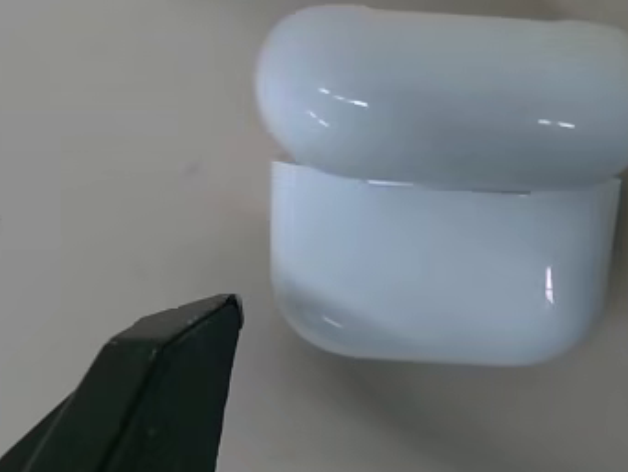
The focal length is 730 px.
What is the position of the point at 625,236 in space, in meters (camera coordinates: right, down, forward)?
(0.046, 0.000, 0.103)

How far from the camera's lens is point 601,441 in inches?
4.13

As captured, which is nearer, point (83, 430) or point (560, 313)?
point (83, 430)

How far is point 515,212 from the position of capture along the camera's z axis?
0.296ft

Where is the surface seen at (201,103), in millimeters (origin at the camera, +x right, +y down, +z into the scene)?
(-16, -19, 108)

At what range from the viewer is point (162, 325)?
86 mm

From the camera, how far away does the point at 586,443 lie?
0.346 feet

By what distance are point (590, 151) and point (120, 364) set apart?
57 millimetres

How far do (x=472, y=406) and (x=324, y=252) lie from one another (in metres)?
0.035

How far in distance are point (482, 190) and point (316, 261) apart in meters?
0.024

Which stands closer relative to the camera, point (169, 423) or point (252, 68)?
point (169, 423)

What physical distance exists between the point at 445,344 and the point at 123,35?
2.49 inches

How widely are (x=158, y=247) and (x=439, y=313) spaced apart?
0.044 meters

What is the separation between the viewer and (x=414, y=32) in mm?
85

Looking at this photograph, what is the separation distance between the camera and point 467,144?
0.084 metres

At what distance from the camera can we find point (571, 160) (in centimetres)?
8.3

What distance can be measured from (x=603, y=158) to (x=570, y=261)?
0.59 inches

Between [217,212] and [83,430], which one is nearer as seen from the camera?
[83,430]

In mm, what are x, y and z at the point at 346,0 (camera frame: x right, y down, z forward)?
(5, -33, 105)

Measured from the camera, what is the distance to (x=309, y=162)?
92mm

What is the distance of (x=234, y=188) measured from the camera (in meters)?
0.109
